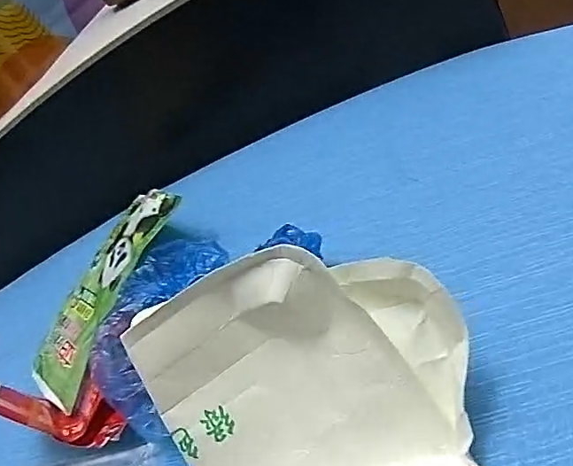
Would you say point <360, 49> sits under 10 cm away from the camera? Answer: no
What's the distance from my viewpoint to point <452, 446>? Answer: approx. 13.4 cm
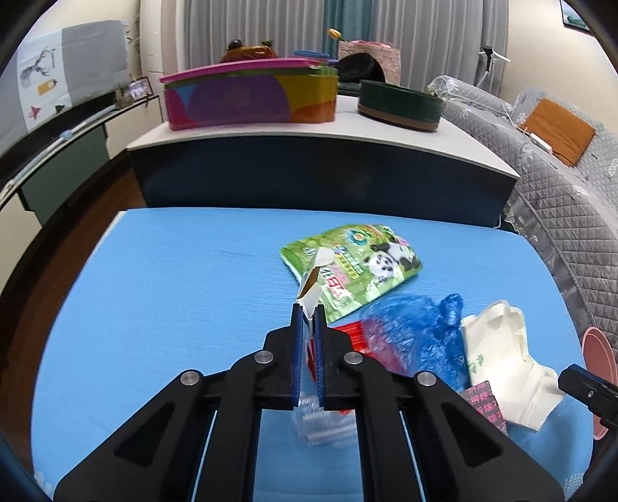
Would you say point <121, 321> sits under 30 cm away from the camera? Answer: yes
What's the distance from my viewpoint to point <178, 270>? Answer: approx. 22.1 cm
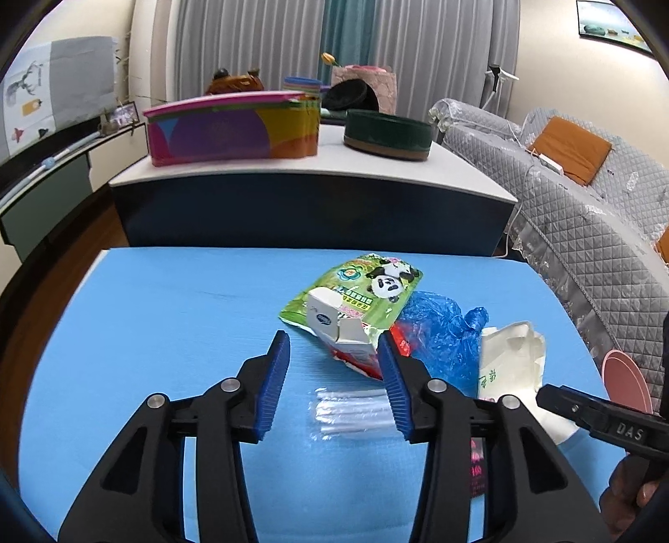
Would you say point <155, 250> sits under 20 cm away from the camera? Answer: no
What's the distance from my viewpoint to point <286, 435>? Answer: approx. 15.3 cm
